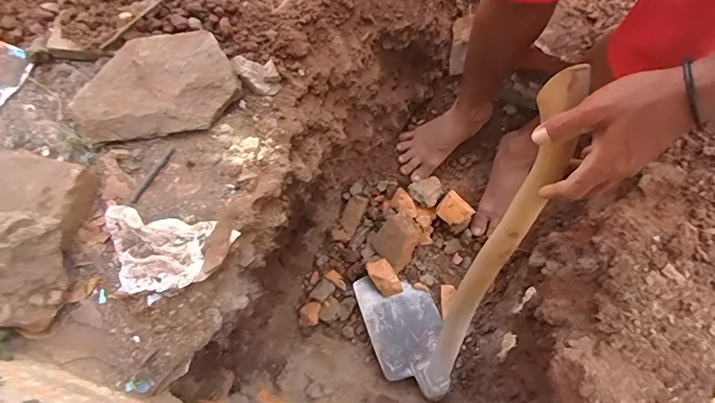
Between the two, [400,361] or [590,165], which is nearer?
[590,165]

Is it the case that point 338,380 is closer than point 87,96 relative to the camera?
No

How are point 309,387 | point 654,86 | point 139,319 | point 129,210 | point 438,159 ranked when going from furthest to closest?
point 438,159 → point 309,387 → point 129,210 → point 139,319 → point 654,86

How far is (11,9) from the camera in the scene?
0.653 meters

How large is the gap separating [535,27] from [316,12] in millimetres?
371

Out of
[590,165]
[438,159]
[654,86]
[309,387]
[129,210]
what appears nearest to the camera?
[654,86]

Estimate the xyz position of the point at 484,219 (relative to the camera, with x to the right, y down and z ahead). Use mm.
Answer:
(296, 41, 988)

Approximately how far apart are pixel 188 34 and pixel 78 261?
1.183 feet

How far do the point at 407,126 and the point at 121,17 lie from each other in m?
0.611

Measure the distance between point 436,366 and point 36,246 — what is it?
26.10 inches

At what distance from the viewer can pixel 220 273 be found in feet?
1.858

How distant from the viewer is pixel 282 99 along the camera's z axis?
2.269 ft

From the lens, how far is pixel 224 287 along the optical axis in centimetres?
56.8

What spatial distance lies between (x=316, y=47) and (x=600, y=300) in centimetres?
62.9

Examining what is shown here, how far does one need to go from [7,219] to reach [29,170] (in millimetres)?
100

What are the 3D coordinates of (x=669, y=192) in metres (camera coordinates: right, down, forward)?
(0.527, -0.015, 0.713)

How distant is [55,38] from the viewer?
635 mm

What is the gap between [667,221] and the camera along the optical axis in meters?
0.684

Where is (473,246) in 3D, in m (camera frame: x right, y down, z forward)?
(0.278, 0.106, 1.007)

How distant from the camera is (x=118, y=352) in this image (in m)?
0.507

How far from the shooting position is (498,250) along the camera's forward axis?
56.2 centimetres

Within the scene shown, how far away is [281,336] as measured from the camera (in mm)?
893

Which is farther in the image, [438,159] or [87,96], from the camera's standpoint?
[438,159]
